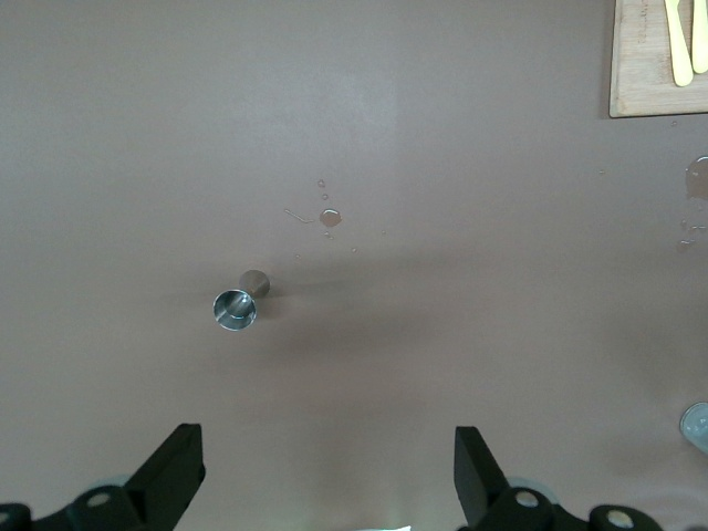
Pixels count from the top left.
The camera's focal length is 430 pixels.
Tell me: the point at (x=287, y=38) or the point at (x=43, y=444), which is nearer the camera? The point at (x=287, y=38)
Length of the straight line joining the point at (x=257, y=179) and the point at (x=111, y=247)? Around 21.5 centimetres
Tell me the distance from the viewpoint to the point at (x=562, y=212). Around 58.7 centimetres
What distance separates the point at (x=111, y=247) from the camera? Around 56.4 centimetres
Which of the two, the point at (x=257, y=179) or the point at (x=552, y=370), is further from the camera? The point at (x=552, y=370)
